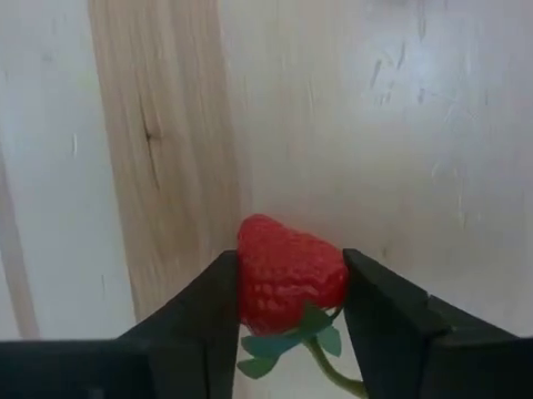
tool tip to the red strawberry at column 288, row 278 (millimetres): 22
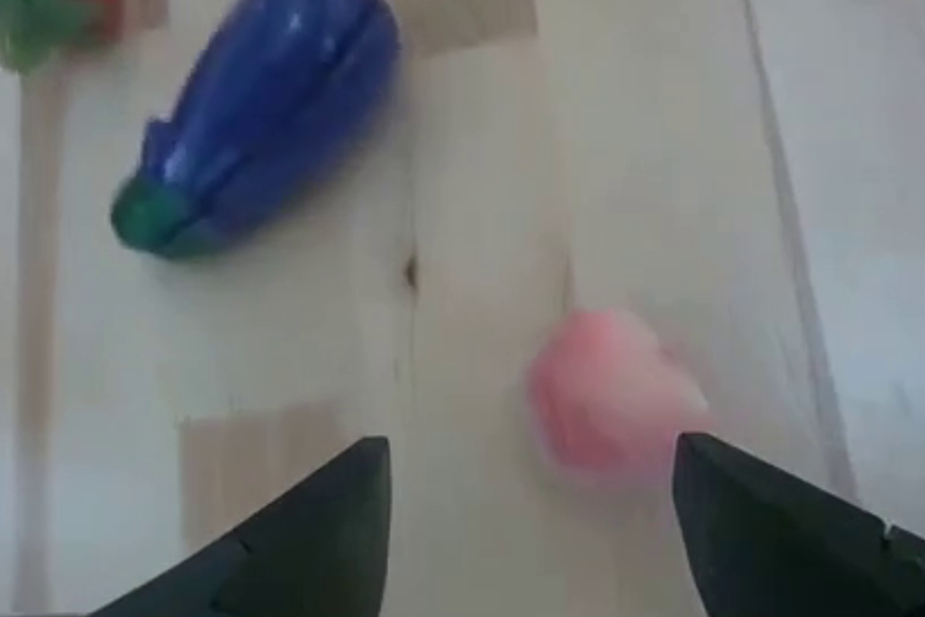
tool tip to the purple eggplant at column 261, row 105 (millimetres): 87
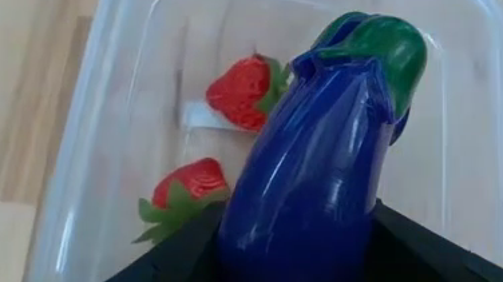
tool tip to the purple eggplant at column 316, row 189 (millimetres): 30
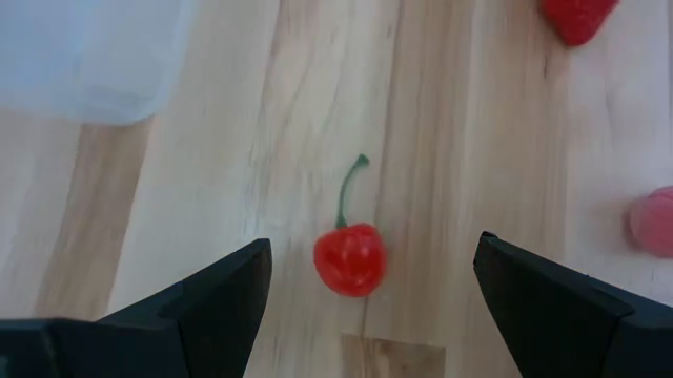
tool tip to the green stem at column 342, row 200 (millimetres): 34
